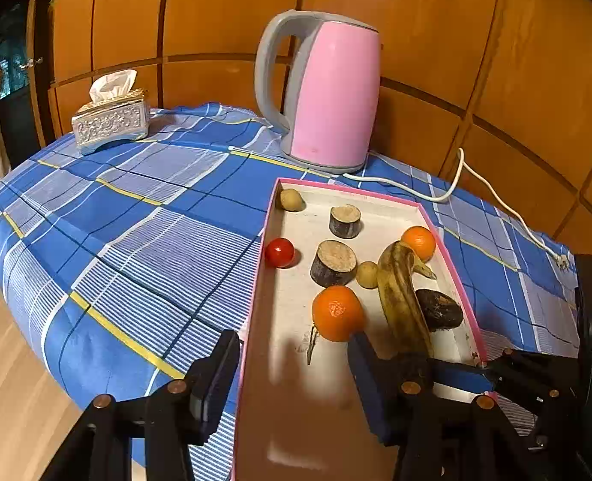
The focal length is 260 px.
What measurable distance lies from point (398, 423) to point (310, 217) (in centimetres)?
25.6

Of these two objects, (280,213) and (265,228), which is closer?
(265,228)

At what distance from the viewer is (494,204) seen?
46.9cm

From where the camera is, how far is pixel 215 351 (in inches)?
3.69

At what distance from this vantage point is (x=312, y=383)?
0.530 feet

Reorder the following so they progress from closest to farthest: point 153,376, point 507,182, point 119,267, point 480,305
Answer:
point 153,376
point 119,267
point 480,305
point 507,182

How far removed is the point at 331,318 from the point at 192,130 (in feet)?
1.606

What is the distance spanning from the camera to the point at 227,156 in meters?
0.398

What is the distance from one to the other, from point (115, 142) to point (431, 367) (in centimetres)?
62.9

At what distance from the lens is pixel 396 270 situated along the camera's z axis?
196mm

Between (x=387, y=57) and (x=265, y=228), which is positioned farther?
(x=387, y=57)

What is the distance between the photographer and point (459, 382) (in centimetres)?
13.8

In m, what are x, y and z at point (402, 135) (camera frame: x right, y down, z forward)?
(0.224, -0.227, 0.497)

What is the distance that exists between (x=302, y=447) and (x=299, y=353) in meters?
0.070

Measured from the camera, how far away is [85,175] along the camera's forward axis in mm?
341

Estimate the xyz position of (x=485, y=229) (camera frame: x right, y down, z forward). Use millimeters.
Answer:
(338, -28, 384)

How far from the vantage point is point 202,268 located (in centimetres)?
22.9

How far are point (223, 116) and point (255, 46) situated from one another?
0.616ft

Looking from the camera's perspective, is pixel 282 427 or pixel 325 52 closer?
pixel 282 427

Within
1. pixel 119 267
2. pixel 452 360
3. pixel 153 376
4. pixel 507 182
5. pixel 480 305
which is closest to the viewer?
pixel 153 376

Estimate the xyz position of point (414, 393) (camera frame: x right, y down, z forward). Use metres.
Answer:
(0.039, 0.048, 0.068)

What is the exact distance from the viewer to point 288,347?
0.593ft

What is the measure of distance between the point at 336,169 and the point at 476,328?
29.2cm
